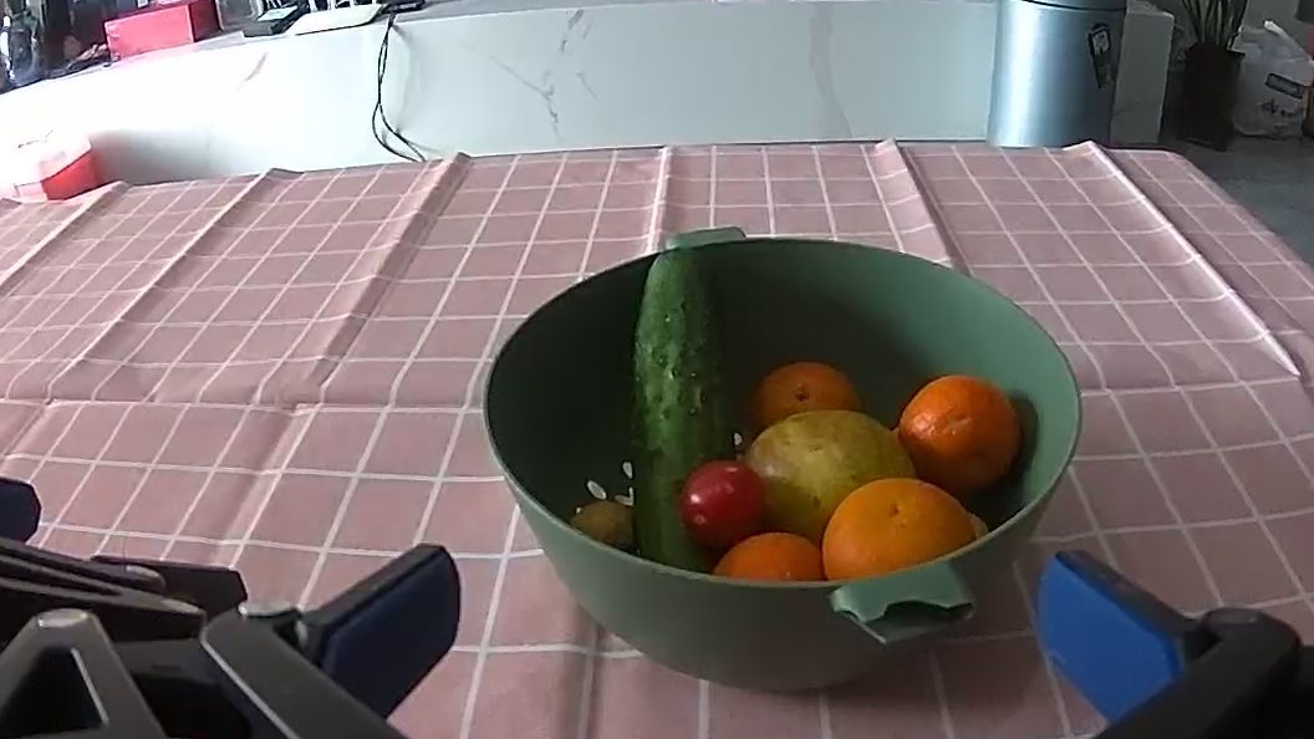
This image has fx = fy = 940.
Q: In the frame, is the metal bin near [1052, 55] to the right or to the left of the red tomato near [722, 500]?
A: right
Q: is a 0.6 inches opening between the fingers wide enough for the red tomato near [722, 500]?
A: Nope.
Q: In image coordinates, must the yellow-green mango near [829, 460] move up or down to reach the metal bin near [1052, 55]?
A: up
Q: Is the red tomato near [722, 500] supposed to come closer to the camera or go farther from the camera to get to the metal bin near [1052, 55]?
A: farther
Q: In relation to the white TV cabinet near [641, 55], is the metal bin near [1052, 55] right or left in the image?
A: right
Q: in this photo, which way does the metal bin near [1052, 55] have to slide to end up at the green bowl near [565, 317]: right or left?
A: left
